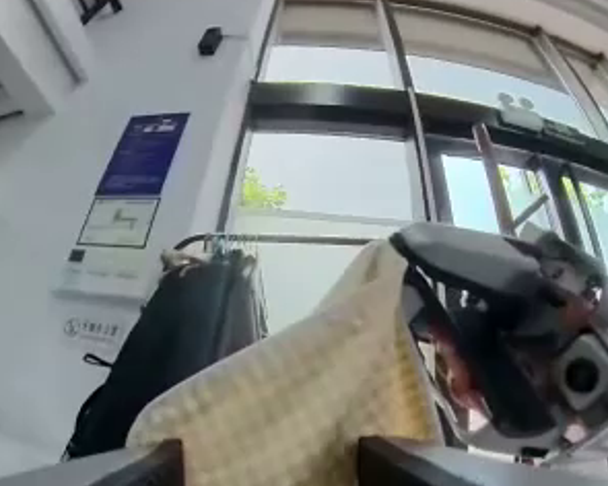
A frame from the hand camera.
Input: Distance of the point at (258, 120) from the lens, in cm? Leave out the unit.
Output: 174.5
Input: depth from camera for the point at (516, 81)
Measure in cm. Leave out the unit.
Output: 245.8
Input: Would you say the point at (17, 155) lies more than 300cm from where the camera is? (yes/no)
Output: No.
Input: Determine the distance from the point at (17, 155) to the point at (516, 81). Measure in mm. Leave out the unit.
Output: 3715
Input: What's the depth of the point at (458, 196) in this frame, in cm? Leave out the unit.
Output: 156.0
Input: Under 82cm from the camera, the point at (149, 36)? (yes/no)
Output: No.
